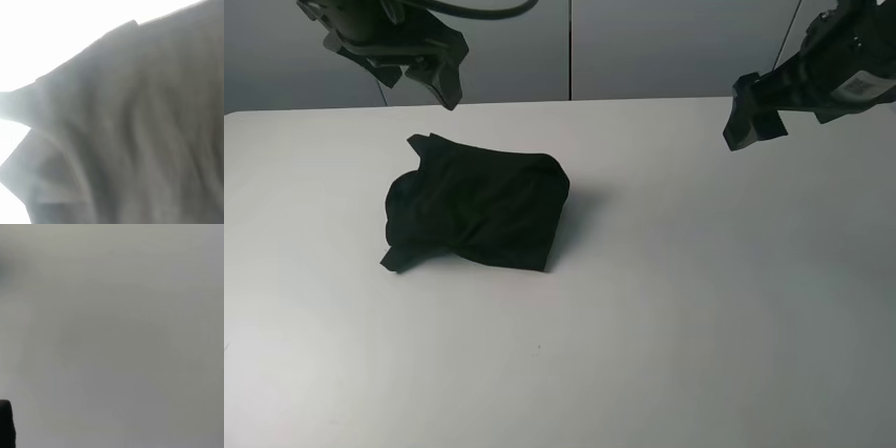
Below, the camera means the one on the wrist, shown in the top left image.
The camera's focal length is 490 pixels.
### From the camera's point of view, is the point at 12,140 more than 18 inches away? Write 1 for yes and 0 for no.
0

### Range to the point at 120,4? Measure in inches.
It's about 13.1 inches away.

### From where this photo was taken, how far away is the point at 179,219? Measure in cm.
The depth is 32.1 centimeters.

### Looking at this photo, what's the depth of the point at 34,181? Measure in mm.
Approximately 345 millimeters.

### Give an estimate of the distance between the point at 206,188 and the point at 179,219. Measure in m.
Close to 0.028 meters.

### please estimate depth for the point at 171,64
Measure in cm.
Around 32.7 centimeters.

